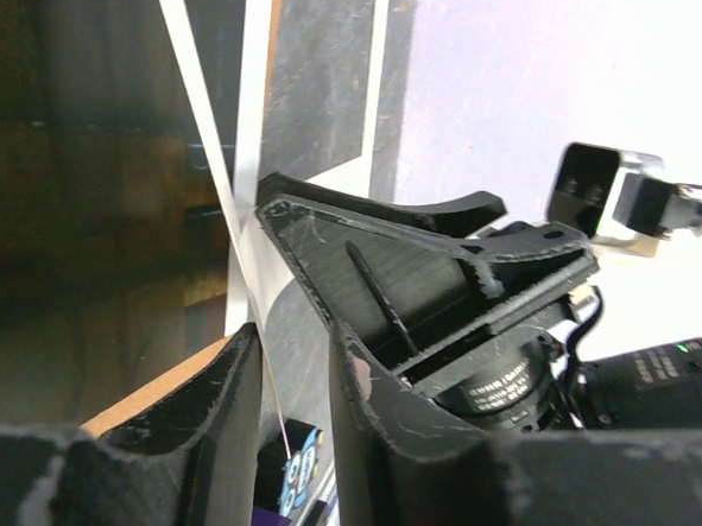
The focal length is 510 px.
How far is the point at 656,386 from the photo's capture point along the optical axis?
23.5cm

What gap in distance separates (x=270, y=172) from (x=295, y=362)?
0.137 m

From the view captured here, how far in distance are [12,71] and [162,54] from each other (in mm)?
53

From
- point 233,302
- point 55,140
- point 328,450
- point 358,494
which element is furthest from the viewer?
point 328,450

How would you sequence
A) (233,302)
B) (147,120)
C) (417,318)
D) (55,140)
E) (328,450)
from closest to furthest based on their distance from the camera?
(55,140) → (147,120) → (417,318) → (233,302) → (328,450)

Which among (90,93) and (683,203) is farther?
(683,203)

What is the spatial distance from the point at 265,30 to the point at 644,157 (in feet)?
0.544

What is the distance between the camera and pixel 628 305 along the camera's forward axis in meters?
0.513

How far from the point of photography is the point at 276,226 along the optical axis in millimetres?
185

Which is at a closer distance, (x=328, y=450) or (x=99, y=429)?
(x=99, y=429)

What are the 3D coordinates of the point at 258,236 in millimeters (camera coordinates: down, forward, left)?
(-12, 237, 44)

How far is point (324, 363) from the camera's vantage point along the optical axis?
15.32 inches

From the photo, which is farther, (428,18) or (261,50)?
(428,18)

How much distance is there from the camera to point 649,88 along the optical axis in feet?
1.474

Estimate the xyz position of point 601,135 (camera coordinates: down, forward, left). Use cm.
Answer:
(-11.1, 47.0, -21.6)

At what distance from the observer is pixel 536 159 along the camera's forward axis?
493mm

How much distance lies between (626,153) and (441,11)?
0.307 metres

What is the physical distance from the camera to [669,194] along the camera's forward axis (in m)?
0.223

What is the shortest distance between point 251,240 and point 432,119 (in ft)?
1.075

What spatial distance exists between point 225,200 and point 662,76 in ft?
1.335

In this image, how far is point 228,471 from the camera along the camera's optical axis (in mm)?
77

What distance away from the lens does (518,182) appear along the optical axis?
1.653 feet

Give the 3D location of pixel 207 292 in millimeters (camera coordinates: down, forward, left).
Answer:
(12, 202, 58)
